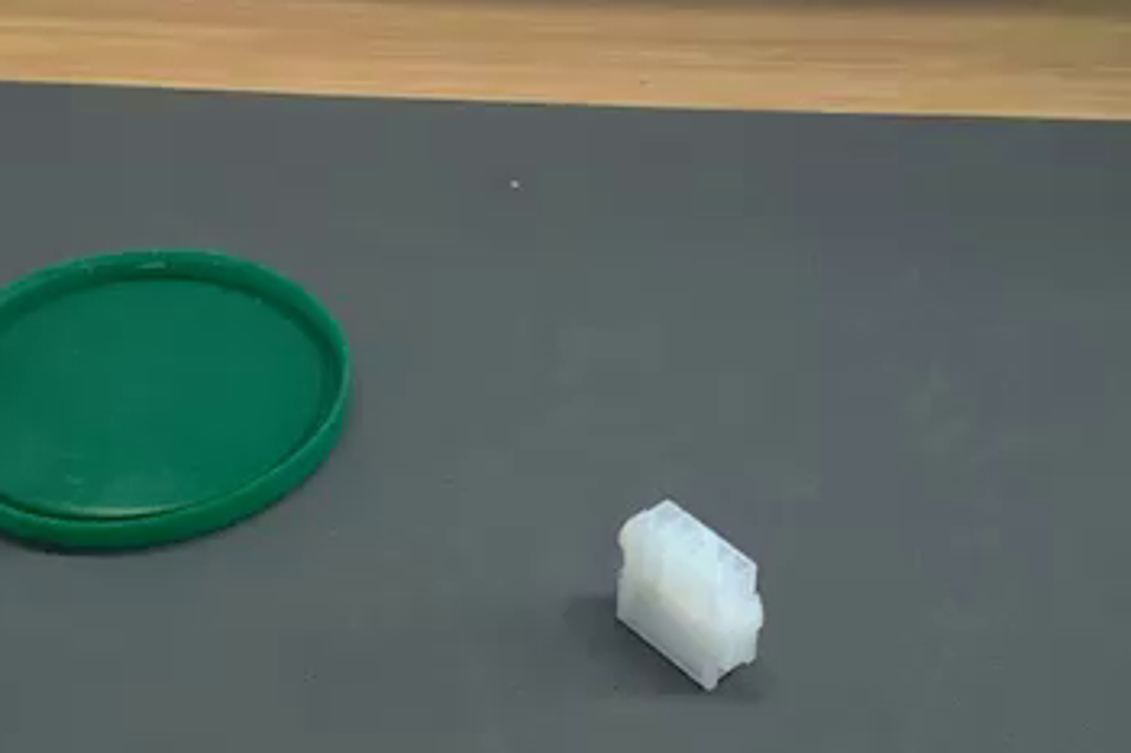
I'm about to grab the white terminal. How wide is it in m? Just about 0.033 m.
In this image, which is closer: the green lid or the white terminal? Should be the white terminal.
